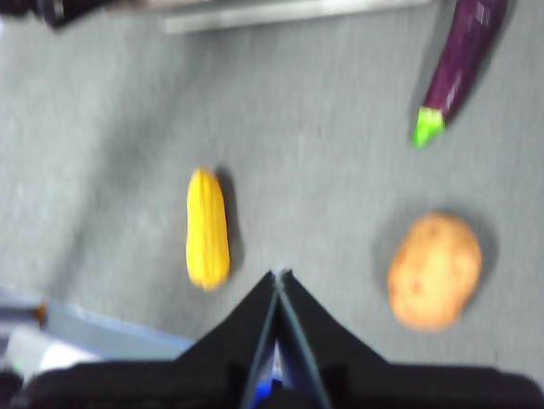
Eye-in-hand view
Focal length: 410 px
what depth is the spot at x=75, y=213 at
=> I'd estimate 61 cm.
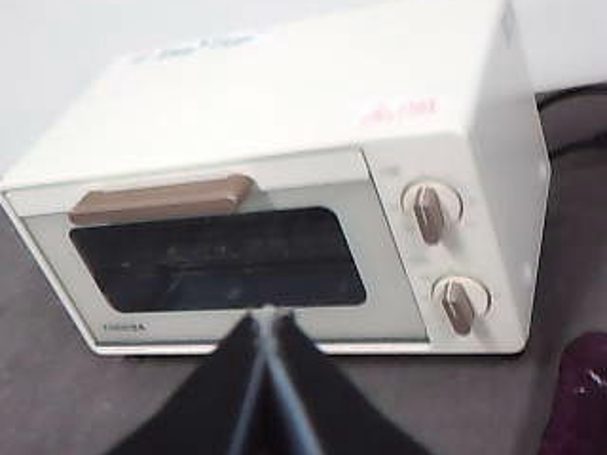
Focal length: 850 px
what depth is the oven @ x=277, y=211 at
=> I'd estimate 57 cm.
